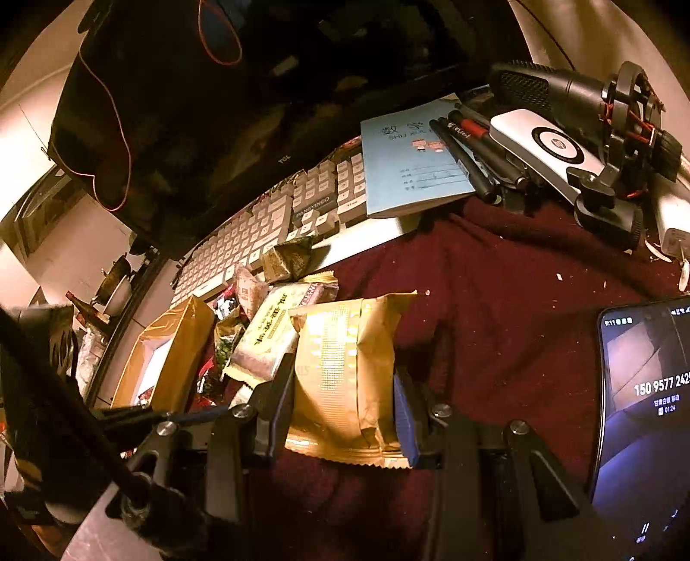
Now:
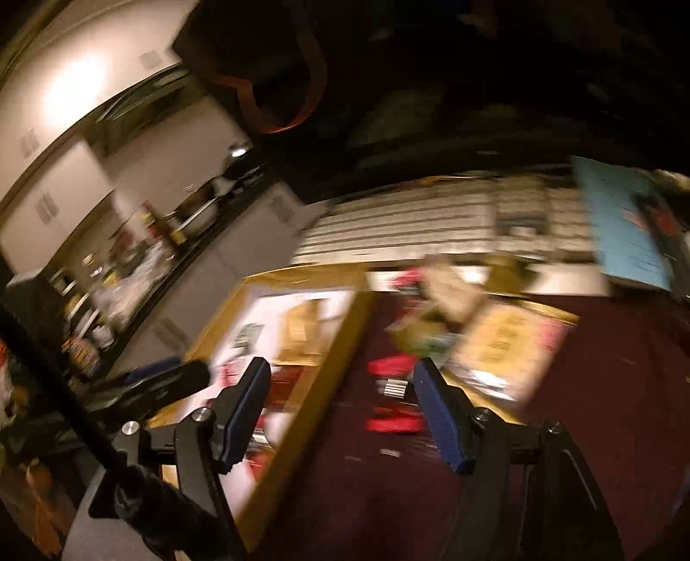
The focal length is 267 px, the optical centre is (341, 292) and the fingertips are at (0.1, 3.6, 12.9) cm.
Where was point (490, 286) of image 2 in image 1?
[267, 277]
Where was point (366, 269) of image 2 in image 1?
[207, 299]
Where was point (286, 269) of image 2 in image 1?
[158, 319]
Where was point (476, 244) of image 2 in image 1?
[270, 245]
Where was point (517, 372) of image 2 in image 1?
[277, 345]
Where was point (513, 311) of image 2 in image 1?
[281, 291]
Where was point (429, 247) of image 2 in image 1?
[241, 263]
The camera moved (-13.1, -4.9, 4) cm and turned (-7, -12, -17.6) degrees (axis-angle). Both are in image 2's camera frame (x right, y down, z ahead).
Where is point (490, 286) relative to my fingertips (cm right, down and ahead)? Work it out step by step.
In image 1: (267, 277)
Lens distortion: too large to triangulate
Depth ≈ 19.7 cm
Right of the camera ≈ 12.4 cm
Down from the camera ≈ -0.5 cm
From the fingertips = (right, down, depth) − fingertips = (12.4, -0.5, 19.7) − (0.1, 3.6, 12.9) = (12.3, -4.1, 6.8) cm
Between the fingers? no
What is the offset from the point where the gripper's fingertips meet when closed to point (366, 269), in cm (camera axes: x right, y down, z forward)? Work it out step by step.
In image 1: (207, 299)
Lens distortion: too large to triangulate
Depth ≈ 28.3 cm
Right of the camera = (x − centre x) × depth ÷ focal length = (366 − 341) × 28.3 ÷ 267 = 2.6 cm
Down from the camera = (y − centre y) × depth ÷ focal length = (269 − 292) × 28.3 ÷ 267 = -2.4 cm
From the fingertips = (right, down, depth) − fingertips = (2.6, -2.4, 28.3) − (0.1, 3.6, 12.9) = (2.5, -6.0, 15.4) cm
Between the fingers? no
